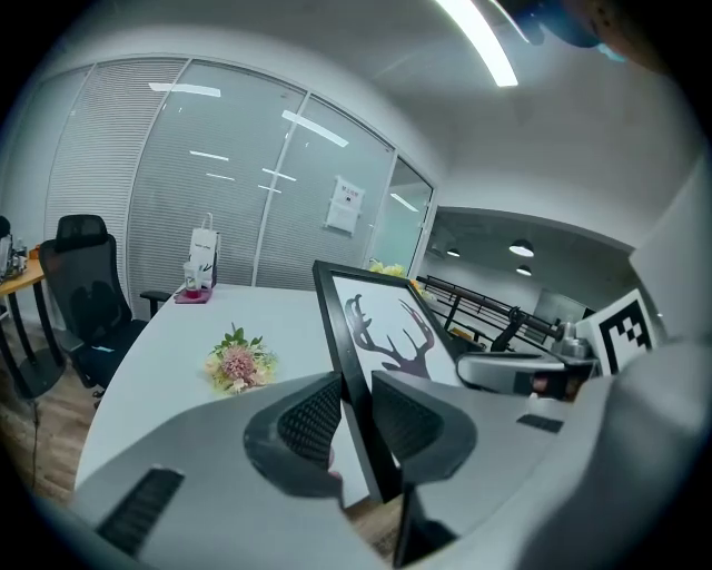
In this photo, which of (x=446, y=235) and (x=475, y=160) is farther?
(x=446, y=235)

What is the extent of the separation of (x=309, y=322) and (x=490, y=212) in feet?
8.43

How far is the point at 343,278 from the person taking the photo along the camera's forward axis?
0.526ft

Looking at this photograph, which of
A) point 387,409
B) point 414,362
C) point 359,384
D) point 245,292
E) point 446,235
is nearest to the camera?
point 387,409

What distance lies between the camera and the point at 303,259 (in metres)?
1.55

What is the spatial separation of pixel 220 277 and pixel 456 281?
17.144ft

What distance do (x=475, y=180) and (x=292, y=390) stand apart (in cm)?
306.1

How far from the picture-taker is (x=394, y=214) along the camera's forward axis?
211.4 cm

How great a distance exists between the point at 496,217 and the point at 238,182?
297.1 cm

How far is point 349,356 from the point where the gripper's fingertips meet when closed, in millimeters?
14

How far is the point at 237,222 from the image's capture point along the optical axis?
112.6cm

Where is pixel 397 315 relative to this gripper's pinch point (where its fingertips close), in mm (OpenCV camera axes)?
(33, -25, 48)

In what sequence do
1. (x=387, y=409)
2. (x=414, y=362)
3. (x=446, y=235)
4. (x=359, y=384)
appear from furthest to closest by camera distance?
(x=446, y=235), (x=414, y=362), (x=359, y=384), (x=387, y=409)

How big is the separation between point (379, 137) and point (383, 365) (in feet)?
7.31

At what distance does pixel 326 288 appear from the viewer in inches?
5.64

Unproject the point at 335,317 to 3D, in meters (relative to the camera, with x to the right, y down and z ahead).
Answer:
(-0.016, 0.025, 0.130)

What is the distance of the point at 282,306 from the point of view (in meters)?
0.77

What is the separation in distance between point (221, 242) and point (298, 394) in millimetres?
1509

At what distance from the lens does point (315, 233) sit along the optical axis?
1528 millimetres

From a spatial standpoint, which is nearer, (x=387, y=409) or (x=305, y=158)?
(x=387, y=409)

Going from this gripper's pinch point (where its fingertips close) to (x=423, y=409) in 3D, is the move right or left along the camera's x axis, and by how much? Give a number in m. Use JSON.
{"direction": "right", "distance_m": 0.022}

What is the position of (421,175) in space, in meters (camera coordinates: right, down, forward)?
(0.925, -1.570, 2.034)

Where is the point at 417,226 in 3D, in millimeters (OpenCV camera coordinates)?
(954, -918, 2411)

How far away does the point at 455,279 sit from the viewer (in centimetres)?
448.8

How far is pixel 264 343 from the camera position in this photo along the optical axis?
1.562 feet

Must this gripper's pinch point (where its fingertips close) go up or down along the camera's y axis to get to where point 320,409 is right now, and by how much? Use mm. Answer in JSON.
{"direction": "down", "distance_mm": 19}

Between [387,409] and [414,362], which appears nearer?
[387,409]
